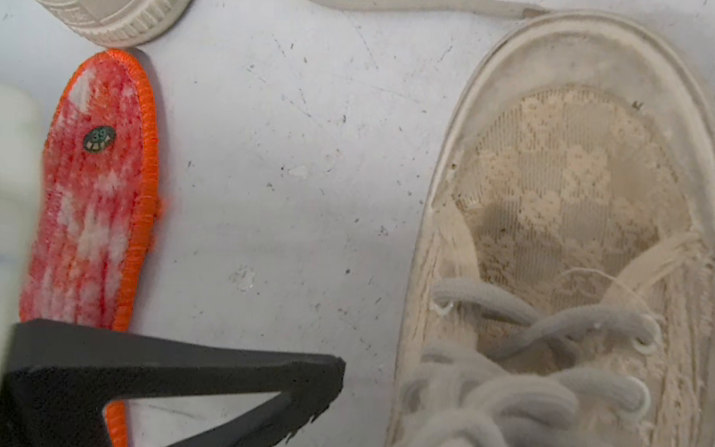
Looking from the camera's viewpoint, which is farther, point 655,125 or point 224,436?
point 224,436

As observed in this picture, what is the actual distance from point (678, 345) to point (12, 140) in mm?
136

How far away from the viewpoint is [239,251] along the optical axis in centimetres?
26.4

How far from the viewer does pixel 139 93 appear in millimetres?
305

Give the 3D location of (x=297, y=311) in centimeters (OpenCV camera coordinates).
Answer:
(-2.1, 3.2, 24.3)

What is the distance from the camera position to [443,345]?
0.15 metres

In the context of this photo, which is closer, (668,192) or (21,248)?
(21,248)

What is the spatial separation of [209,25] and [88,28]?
0.184 feet

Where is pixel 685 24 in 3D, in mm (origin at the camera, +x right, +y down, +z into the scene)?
(115, -65, 194)

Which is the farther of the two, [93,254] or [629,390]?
[93,254]

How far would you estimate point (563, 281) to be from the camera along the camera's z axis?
160 millimetres

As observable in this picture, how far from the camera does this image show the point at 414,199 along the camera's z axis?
23.0 centimetres

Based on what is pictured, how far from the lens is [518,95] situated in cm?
17.3

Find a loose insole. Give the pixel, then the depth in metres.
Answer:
(95, 201), 0.300 metres

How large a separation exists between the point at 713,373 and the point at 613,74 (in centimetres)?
7.9

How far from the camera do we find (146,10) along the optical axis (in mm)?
299

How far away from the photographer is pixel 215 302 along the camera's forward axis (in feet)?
0.86

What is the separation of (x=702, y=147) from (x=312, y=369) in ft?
0.39
